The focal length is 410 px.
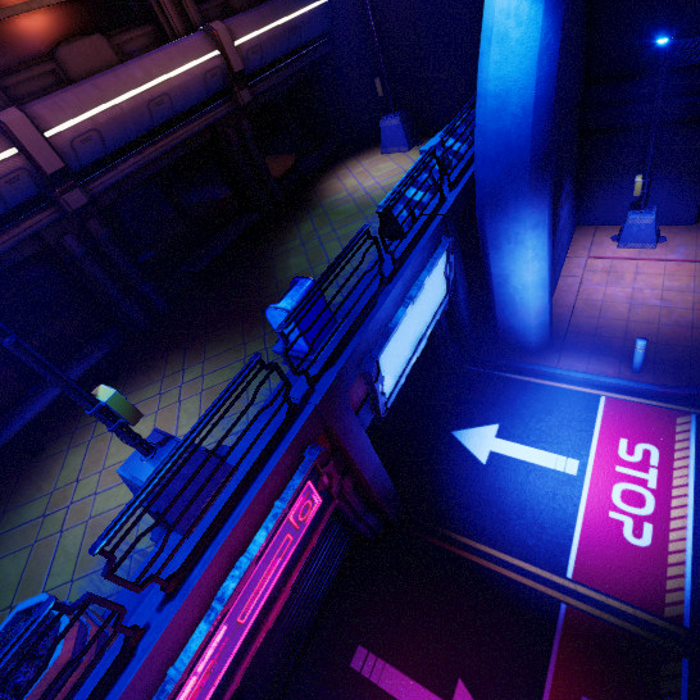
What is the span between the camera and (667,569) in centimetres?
725

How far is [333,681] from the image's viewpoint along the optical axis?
7.92m

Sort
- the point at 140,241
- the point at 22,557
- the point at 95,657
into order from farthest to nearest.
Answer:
the point at 140,241, the point at 22,557, the point at 95,657

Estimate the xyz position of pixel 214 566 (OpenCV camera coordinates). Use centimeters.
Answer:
(-158, 254, 506)

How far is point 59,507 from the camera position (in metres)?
6.95

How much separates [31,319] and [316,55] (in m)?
10.7

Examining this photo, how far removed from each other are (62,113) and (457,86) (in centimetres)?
1066

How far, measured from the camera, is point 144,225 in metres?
10.1

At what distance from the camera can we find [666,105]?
10.4m

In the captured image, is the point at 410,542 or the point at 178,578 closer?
the point at 178,578

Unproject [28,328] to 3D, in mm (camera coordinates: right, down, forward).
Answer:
(-6488, -462, 8648)

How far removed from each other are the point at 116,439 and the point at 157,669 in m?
4.11

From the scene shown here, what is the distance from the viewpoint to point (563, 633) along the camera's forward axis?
7.19 meters

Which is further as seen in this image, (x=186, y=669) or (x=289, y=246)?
(x=289, y=246)

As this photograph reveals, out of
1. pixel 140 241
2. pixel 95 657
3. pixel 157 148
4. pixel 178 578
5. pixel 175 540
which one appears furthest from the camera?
pixel 140 241

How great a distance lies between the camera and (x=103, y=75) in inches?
311

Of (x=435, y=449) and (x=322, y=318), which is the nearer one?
(x=322, y=318)

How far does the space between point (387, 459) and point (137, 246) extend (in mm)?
8017

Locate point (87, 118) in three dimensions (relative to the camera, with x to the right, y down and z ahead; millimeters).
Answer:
(-4828, -4305, 7646)

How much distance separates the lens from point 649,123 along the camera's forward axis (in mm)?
11083

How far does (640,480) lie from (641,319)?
4623 mm

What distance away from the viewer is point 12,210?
741cm

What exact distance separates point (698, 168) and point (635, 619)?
39.4ft
